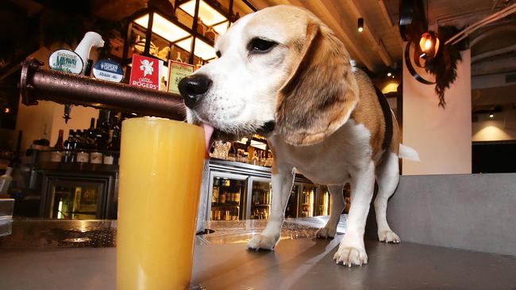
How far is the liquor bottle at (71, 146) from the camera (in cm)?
343.6
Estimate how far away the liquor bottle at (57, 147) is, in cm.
297.9
